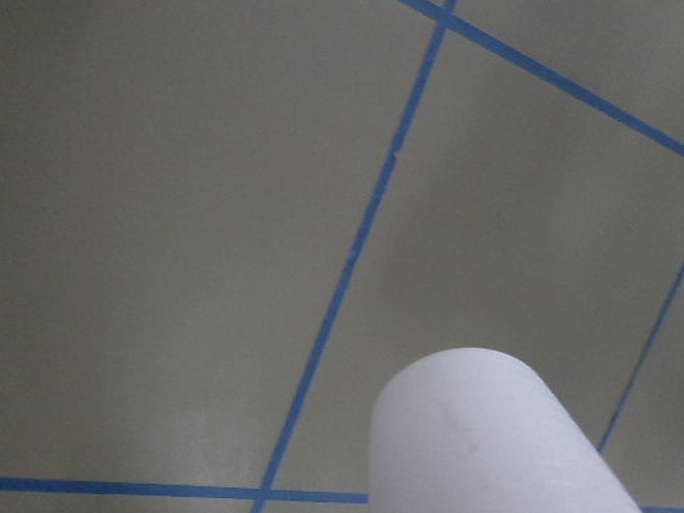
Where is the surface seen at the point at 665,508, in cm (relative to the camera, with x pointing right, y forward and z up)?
(41.3, 79.1, -32.2)

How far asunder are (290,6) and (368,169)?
125 millimetres

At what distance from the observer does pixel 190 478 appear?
465 mm

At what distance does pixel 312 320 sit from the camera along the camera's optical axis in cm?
47.7

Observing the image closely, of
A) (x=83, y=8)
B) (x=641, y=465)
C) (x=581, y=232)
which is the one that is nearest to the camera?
(x=83, y=8)

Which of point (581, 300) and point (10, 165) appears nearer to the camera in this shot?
point (10, 165)

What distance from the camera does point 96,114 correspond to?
37.2 centimetres

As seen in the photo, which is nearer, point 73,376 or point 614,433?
point 73,376

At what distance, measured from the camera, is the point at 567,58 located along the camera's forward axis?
1.712ft

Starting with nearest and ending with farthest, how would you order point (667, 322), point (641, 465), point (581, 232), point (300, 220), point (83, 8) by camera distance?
point (83, 8) < point (300, 220) < point (581, 232) < point (667, 322) < point (641, 465)

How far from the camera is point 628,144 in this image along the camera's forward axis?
580 mm

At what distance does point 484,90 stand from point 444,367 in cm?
36.8

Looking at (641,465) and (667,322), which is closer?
(667,322)

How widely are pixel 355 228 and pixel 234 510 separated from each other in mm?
244

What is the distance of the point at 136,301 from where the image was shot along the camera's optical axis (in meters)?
0.411

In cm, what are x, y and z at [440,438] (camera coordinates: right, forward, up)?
(2.3, 14.8, -4.3)

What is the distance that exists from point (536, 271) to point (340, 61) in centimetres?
27.0

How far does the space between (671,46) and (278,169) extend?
389 millimetres

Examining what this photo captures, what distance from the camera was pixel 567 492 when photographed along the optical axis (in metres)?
0.128

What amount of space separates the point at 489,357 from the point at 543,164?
398 millimetres

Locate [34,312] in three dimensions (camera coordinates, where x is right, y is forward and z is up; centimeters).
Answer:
(-19.1, 38.4, -3.5)

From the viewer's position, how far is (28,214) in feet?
1.210

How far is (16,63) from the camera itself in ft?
1.139
